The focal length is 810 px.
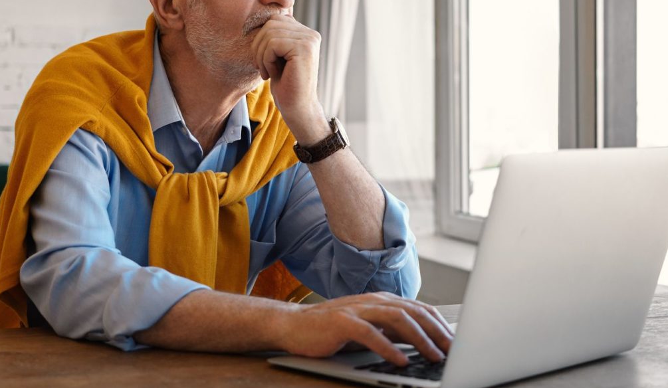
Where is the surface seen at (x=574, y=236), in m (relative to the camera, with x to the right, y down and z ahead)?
(0.23, 0.04, 0.78)

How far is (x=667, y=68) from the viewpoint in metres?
1.97

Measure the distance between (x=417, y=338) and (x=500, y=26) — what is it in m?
2.05

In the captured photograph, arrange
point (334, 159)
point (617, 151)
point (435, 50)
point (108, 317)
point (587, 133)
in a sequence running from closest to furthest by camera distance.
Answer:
point (617, 151) < point (108, 317) < point (334, 159) < point (587, 133) < point (435, 50)

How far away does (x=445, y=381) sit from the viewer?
27.9 inches

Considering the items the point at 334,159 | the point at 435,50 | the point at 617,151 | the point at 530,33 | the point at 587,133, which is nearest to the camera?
the point at 617,151

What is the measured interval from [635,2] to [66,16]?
2298 millimetres

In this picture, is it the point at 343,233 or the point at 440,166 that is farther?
the point at 440,166

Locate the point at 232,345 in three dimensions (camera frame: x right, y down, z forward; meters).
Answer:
(-0.12, 0.17, 0.93)

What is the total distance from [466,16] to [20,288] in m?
2.11

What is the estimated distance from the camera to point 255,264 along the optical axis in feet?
5.20

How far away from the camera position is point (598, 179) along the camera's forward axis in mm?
774

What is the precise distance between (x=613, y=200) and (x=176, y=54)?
3.22 feet

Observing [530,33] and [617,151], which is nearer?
[617,151]

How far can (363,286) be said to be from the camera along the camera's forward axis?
1.39 meters

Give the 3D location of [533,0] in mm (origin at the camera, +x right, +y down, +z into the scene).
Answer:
(613, -595, 2494)

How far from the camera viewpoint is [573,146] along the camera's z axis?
2154 mm

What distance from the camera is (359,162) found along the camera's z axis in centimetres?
137

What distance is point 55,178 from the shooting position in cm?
118

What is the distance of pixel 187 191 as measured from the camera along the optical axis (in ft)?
4.55

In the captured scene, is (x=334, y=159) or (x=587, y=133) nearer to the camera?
(x=334, y=159)

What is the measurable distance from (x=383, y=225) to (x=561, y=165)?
2.11 feet

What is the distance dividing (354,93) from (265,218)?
79.0 inches
